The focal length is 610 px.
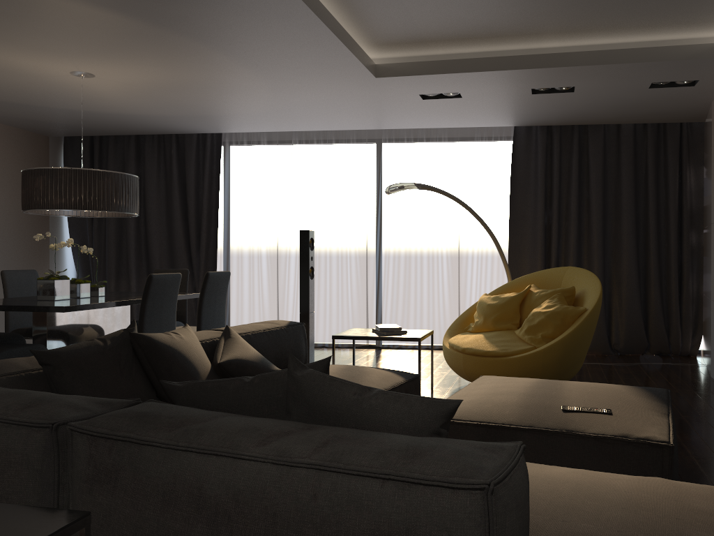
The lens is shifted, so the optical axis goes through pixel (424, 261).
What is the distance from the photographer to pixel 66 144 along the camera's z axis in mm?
7516

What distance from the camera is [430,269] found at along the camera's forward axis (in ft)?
23.8

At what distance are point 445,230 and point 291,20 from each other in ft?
12.6

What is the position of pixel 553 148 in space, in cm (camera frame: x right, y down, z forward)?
(141, -124, 669)

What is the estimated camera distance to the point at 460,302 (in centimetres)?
719

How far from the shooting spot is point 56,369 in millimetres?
2243

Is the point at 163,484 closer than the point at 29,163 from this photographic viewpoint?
Yes

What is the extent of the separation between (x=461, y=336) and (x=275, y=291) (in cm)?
299

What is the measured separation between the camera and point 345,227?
24.1ft

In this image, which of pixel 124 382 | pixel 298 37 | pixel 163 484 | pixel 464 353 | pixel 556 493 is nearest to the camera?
pixel 163 484

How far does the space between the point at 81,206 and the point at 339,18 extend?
2.30 meters

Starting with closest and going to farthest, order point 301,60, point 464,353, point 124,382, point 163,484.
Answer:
point 163,484 → point 124,382 → point 301,60 → point 464,353

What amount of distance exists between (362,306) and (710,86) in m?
4.31

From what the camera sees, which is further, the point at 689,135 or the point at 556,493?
the point at 689,135

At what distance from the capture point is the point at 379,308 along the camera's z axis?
7280 millimetres

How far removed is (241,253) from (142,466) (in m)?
6.29

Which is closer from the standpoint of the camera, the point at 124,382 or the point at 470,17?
the point at 124,382

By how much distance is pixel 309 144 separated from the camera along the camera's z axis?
7.33m

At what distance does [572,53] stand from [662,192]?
8.79 feet

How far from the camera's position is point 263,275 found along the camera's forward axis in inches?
291

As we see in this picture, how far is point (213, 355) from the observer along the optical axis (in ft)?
10.2

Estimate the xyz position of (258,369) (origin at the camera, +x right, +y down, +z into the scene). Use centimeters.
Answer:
(-80, 52, 296)

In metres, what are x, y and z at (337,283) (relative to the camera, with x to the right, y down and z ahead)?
(-1.05, 0.25, 7.37)
